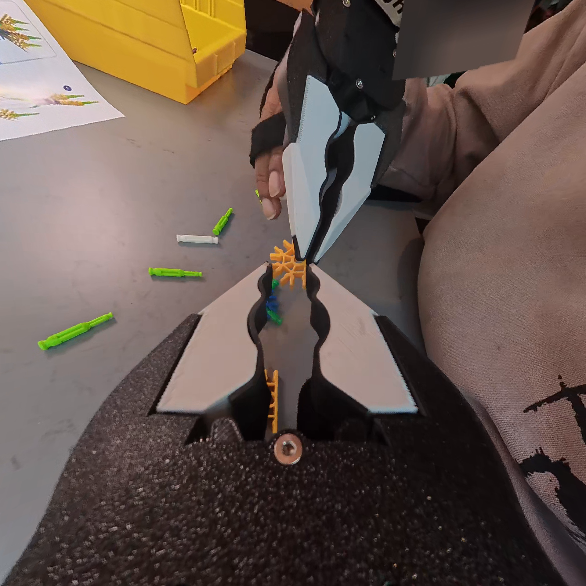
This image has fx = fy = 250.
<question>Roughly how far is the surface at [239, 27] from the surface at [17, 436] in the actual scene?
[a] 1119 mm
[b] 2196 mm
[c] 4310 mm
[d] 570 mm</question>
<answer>d</answer>
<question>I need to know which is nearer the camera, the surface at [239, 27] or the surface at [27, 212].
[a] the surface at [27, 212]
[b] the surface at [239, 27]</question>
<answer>a</answer>
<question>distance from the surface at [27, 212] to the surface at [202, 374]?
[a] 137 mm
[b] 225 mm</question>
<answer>b</answer>
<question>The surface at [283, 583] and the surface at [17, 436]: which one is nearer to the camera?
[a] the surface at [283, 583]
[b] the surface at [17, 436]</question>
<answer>a</answer>
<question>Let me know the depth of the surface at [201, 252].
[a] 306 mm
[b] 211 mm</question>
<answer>b</answer>
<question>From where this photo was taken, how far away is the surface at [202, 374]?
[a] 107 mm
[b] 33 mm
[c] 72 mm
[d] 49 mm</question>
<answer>c</answer>
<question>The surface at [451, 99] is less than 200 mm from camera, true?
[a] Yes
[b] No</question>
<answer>b</answer>
